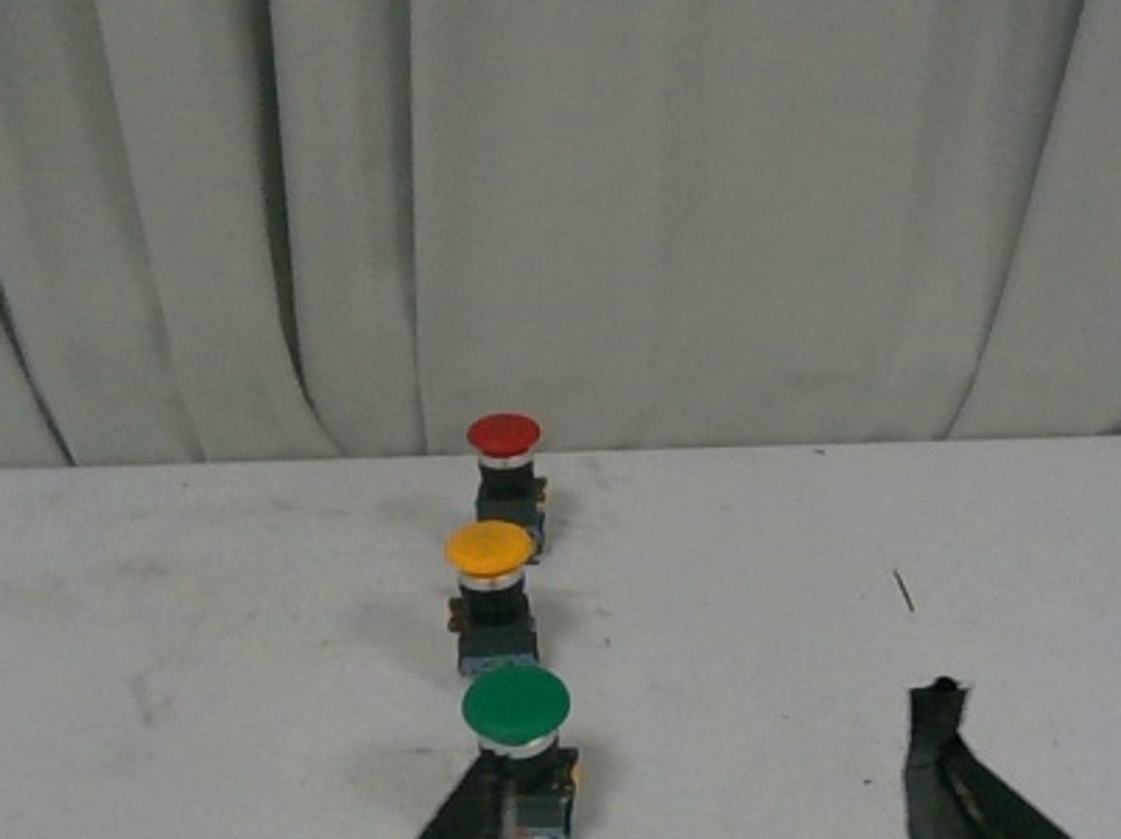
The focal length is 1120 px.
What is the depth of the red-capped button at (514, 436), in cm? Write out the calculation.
Actual size: about 3.8 cm
Endpoints: (468, 436), (540, 436)
Size in pixels = 540 - 468 = 72 px
Distance = focal length * actual size / size in pixels = 1120 * 3.8 / 72 = 59.1 cm
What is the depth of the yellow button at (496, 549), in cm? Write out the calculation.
Actual size: about 3.7 cm
Endpoints: (445, 549), (532, 549)
Size in pixels = 532 - 445 = 87 px
Distance = focal length * actual size / size in pixels = 1120 * 3.7 / 87 = 47.6 cm
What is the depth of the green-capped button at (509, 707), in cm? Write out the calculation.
Actual size: about 3.7 cm
Endpoints: (462, 707), (568, 707)
Size in pixels = 568 - 462 = 106 px
Distance = focal length * actual size / size in pixels = 1120 * 3.7 / 106 = 39.1 cm
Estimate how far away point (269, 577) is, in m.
0.603
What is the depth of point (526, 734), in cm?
38.2
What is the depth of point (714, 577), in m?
0.591
